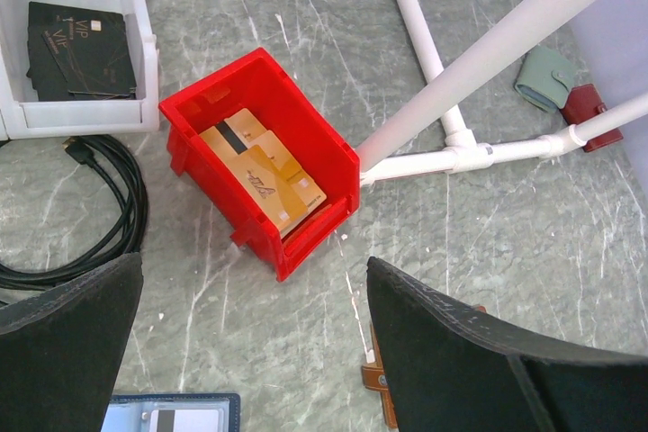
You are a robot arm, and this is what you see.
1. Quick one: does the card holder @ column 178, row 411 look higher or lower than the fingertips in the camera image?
Lower
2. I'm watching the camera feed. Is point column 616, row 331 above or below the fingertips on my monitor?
Below
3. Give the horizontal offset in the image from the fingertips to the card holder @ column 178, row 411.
Left by 6.7 centimeters
